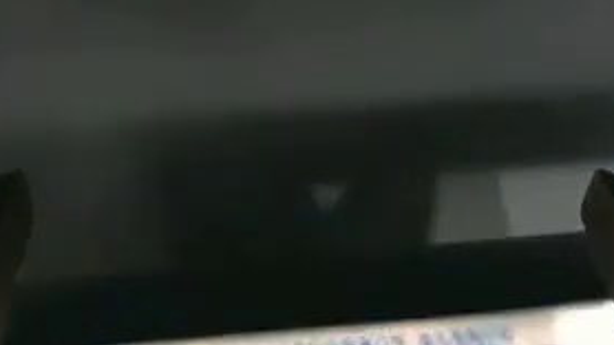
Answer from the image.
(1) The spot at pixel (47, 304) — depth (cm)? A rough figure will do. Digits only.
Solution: 16
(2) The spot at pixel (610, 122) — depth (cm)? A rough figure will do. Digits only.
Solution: 18
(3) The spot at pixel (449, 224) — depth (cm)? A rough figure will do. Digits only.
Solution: 17
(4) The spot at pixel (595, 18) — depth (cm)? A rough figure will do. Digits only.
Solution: 18
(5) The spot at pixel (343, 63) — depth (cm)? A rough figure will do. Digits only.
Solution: 18
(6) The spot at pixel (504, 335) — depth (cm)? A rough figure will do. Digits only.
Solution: 13
